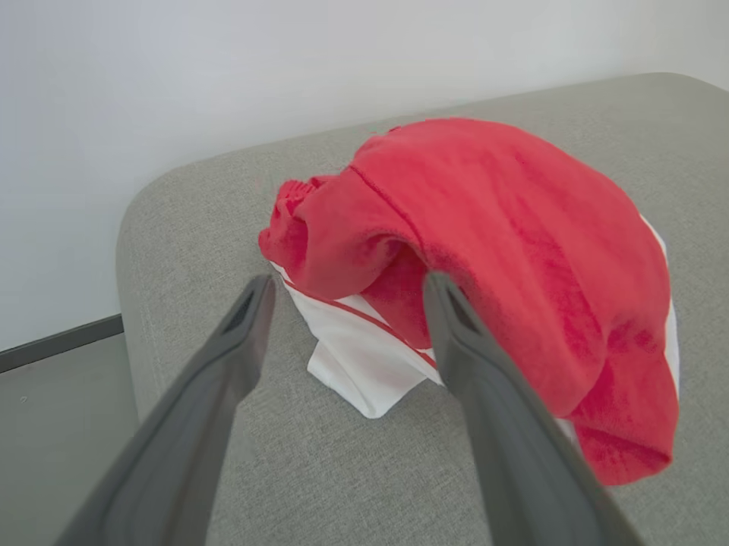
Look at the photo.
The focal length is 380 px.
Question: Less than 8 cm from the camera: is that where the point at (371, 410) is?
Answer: No.

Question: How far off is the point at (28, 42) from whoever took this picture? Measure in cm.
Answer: 26.4 cm.

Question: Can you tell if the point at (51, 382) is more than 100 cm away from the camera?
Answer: No.

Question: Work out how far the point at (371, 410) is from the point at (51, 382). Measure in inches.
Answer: 22.2 in.

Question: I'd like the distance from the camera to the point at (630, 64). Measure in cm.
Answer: 57.2 cm.

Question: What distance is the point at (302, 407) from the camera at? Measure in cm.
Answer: 18.2 cm.

